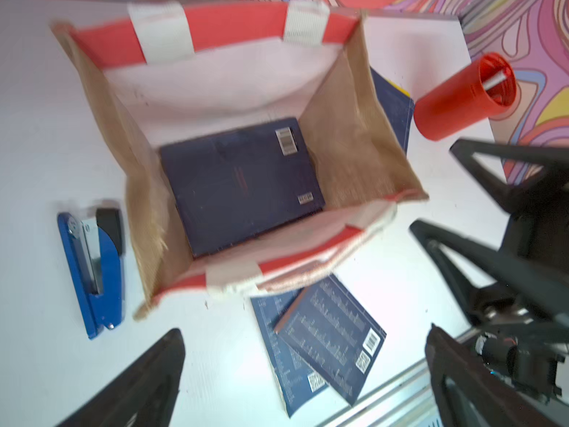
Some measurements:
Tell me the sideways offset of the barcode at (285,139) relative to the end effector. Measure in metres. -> 0.027 meters to the left
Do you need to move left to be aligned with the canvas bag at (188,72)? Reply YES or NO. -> YES
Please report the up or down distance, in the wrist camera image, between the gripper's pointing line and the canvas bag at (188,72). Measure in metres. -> 0.088 meters up
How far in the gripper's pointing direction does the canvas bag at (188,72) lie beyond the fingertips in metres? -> 0.192 meters
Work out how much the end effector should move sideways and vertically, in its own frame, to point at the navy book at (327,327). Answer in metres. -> 0.043 meters to the right and 0.285 meters down
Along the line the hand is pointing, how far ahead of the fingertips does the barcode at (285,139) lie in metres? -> 0.327 meters
